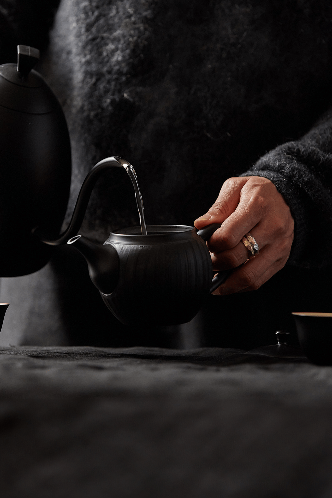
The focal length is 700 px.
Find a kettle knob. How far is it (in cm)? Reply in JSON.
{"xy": [26, 59], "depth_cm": 69.0}
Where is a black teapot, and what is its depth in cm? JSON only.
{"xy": [144, 263], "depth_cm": 55.9}
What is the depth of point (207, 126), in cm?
81.3
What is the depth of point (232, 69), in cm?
80.6
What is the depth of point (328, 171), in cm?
74.3
